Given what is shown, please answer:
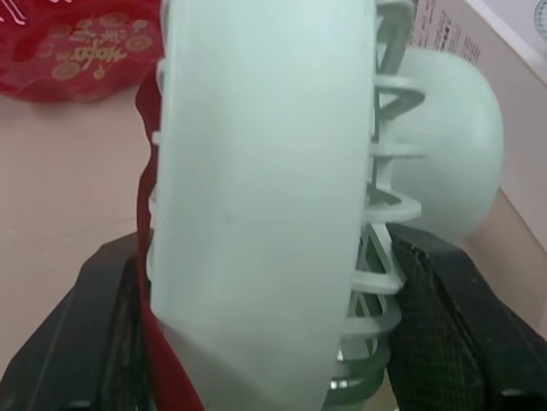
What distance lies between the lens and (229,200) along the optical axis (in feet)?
0.201

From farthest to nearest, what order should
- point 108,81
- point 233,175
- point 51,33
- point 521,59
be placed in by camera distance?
point 51,33 → point 108,81 → point 521,59 → point 233,175

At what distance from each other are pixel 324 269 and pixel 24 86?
14.93 inches

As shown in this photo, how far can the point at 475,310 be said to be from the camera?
6.6 centimetres

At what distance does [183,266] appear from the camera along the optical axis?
6.2cm

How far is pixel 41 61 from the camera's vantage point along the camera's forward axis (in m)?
0.459

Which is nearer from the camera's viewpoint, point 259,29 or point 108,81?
point 259,29

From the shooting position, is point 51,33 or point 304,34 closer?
point 304,34

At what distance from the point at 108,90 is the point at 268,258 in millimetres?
374

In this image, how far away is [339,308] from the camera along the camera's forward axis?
6.4 cm

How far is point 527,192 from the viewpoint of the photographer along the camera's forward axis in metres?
0.310

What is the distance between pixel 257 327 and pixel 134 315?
0.017 m

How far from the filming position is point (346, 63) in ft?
0.205

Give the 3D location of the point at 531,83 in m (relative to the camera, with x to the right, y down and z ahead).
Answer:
(0.138, -0.065, 0.284)

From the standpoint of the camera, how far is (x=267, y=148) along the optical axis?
0.202 ft

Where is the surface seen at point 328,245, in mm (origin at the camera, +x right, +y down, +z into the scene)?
(6, 5, 62)

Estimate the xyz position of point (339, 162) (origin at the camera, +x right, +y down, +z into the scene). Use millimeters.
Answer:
(8, -5, 62)

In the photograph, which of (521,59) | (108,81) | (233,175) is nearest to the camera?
(233,175)

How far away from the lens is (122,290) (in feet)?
0.220

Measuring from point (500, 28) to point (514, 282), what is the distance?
0.147 metres

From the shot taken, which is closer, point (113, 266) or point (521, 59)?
point (113, 266)
